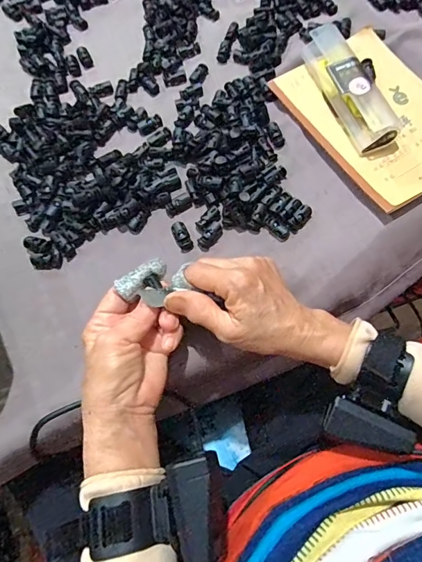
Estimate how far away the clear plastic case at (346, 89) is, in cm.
44.5
